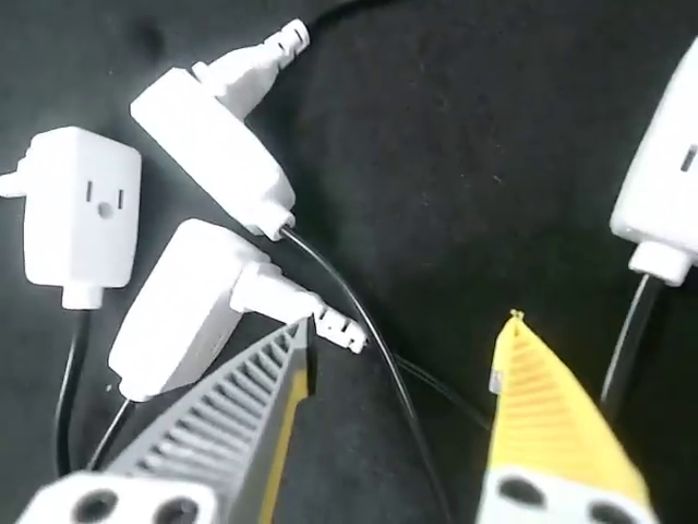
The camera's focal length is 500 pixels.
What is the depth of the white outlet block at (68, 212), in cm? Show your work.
True size ≈ 5.6 cm
Opposite edges: (63, 306), (73, 127)
Size in pixels = √((73 − 63)² + (306 − 127)²) = 179 px
Distance from the camera = focal length × true size / size in pixels = 500 × 5.6 / 179 = 15.6 cm
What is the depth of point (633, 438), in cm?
12.3
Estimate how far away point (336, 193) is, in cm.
15.4
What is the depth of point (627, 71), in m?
0.14
